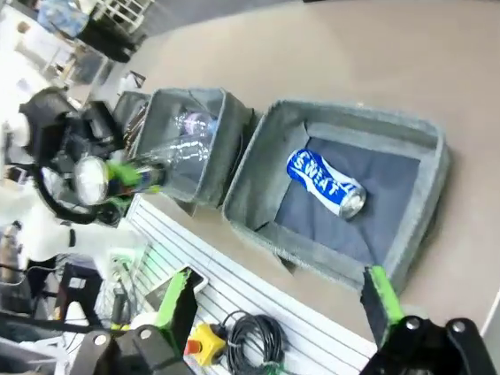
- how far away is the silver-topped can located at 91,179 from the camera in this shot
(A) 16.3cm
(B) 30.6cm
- B
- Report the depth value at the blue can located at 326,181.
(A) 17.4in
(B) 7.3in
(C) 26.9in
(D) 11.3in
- A
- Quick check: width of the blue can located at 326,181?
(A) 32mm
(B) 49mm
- B
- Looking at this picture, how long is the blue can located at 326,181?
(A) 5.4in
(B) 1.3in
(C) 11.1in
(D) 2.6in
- A
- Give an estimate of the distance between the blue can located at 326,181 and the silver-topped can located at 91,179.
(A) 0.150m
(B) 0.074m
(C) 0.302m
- C
